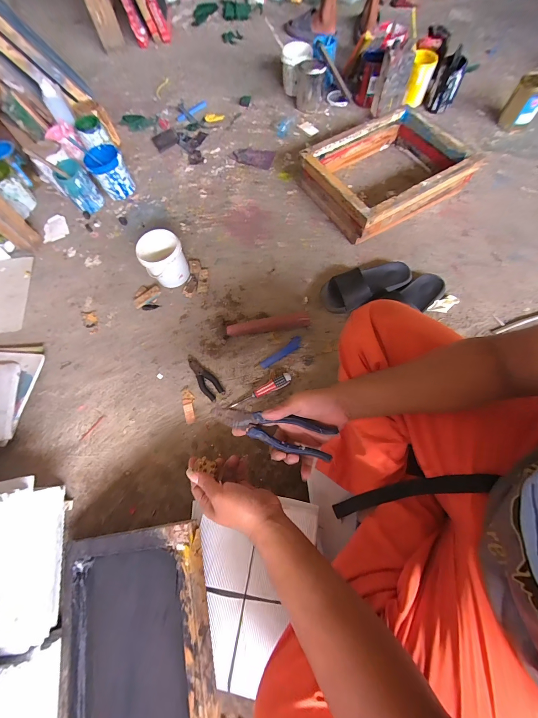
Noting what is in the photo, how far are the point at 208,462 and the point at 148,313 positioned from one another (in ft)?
1.876

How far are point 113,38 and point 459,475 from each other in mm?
1955

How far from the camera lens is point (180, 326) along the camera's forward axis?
808mm

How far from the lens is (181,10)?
4.216 feet

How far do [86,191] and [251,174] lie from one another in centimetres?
54.8

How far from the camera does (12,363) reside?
0.754m

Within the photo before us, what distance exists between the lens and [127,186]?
958mm

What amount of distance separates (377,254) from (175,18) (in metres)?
1.507

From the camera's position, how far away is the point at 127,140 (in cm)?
107.0

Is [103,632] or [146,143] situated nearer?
[103,632]

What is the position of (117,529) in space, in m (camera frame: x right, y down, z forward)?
(-0.350, 0.394, 0.647)

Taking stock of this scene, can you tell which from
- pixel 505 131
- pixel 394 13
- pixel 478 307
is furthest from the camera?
pixel 394 13

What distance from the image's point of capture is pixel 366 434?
52.2cm

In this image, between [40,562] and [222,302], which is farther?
[222,302]

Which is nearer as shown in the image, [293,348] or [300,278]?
[293,348]

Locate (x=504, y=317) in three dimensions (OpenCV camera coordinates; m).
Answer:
(0.624, -0.109, 0.742)

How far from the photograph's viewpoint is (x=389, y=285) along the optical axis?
785 mm

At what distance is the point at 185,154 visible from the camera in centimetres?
102.7

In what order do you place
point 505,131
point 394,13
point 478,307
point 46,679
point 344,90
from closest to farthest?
point 46,679 → point 478,307 → point 505,131 → point 344,90 → point 394,13

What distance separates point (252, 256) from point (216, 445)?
580 millimetres

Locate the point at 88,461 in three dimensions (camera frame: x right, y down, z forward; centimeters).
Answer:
(-44.8, 25.4, 69.3)

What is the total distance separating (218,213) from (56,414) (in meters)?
0.776

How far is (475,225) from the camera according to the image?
851 millimetres
